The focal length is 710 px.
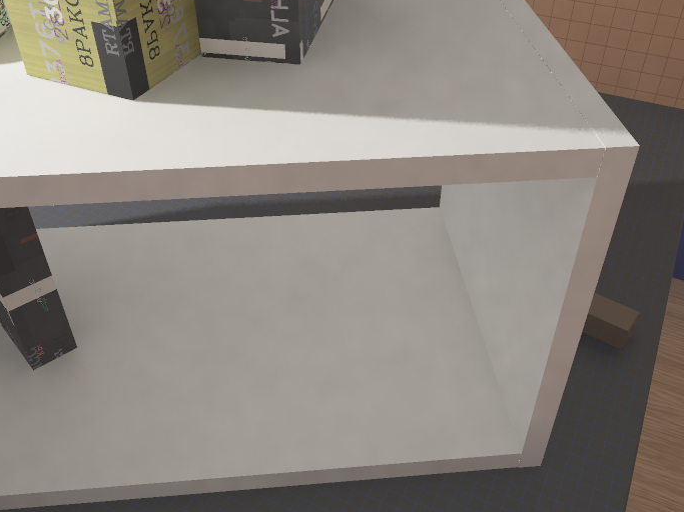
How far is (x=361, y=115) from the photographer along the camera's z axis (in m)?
0.376

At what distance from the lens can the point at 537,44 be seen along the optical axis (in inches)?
17.51

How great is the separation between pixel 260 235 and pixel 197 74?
31.3 cm

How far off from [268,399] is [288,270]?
0.504 feet

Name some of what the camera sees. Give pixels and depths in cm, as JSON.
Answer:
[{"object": "box", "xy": [15, 280], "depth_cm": 52.5}]

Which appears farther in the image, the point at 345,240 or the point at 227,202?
the point at 227,202

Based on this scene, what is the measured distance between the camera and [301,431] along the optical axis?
53.2 cm

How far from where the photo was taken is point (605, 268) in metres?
0.701

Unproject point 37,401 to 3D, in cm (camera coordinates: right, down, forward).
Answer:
(-23.7, 11.4, 55.4)

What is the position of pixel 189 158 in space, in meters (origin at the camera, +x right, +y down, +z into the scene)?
(-0.074, -0.047, 0.343)

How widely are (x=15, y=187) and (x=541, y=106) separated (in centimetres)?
27.1

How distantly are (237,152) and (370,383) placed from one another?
278 mm

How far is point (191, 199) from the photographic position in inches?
31.18

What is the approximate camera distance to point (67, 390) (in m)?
0.563

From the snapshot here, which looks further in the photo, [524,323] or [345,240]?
[345,240]

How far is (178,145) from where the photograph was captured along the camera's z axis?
13.87 inches

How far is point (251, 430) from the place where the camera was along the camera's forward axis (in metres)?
0.533

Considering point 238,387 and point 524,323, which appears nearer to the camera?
point 524,323
